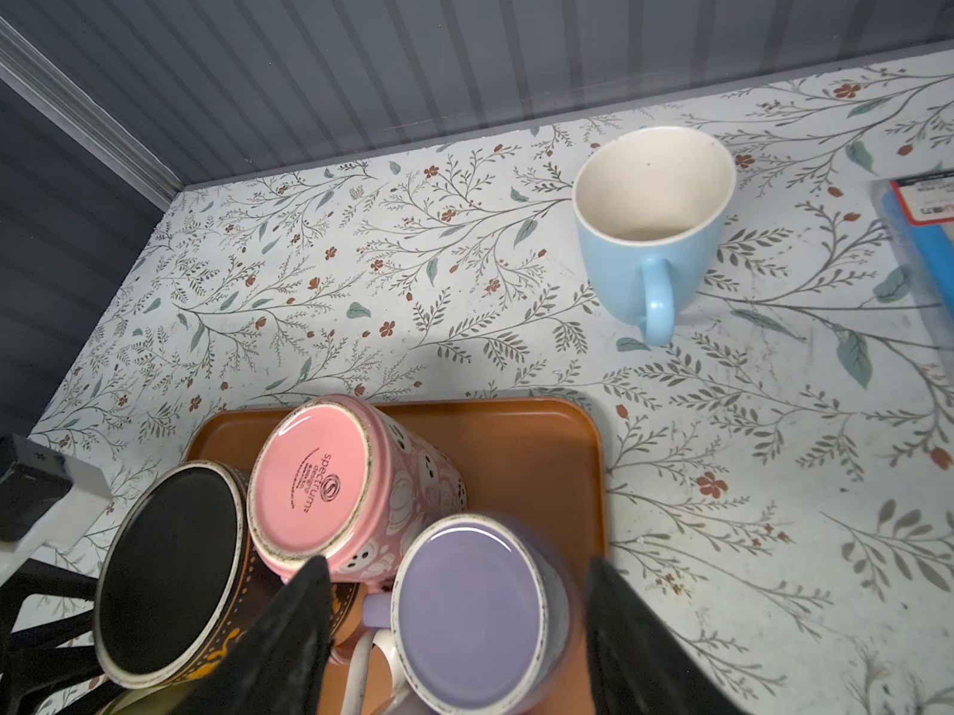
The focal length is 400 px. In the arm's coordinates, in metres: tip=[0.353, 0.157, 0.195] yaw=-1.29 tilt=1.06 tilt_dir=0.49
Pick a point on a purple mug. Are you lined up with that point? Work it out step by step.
Purple mug: pixel (470, 609)
Going straight down, the gripper lands at: (530, 592)
Error right in the picture ≈ -0.028 m
Error up in the picture ≈ -0.007 m
Picture right, in the arm's axes = (cos(yaw), sin(yaw)) = (cos(-1.29), sin(-1.29)) = (0.277, -0.961)
Picture up, in the arm's axes = (-sin(yaw), cos(yaw)) = (0.961, 0.277)
Move = error right × picture right + error up × picture up = -0.028 × (0.277, -0.961) + (-0.007) × (0.961, 0.277) = (-0.014, 0.025) m
Goal = tip + move = (0.353, 0.157) + (-0.014, 0.025) = (0.339, 0.182) m
Distance to move = √((-0.014)² + 0.025²) = 0.029 m
Lined up (within 0.02 m)? 0.029 ≥ 0.02, so no
